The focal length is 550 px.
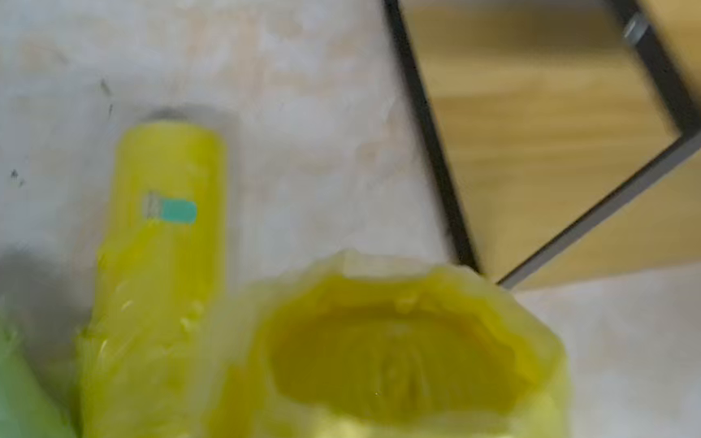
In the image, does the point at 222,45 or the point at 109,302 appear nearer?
the point at 109,302

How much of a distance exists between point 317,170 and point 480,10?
0.189 meters

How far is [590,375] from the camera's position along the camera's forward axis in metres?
0.312

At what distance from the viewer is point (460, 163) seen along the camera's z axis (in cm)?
33.2

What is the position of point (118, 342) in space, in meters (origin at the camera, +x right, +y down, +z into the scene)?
(-0.087, 0.042, 0.226)

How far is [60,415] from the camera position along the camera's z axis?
22.4 cm

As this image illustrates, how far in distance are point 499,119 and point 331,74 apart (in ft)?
0.382

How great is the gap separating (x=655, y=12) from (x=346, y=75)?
0.218 meters

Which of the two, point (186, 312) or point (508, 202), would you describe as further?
point (508, 202)

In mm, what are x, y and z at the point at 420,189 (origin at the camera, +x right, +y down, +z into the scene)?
(43, -18, 334)

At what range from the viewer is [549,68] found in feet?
1.276

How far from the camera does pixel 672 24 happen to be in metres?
0.168

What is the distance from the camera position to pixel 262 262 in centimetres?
29.6

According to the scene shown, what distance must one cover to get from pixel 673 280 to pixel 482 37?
20.2 cm

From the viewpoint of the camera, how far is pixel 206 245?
25.4cm

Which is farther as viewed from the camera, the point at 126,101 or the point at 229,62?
the point at 229,62

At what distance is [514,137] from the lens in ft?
1.152
